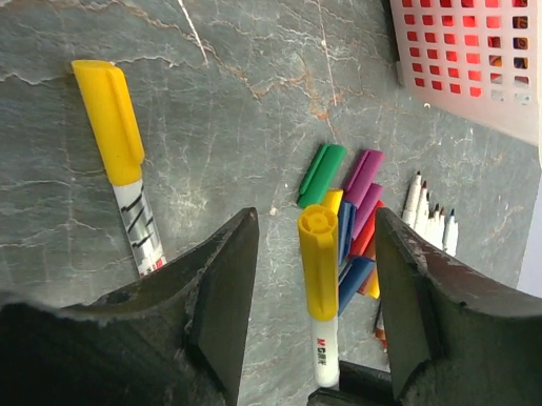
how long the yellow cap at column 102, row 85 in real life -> 1.6 inches
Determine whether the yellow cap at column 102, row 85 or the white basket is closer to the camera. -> the yellow cap
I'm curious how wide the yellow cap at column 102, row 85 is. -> 0.5 inches
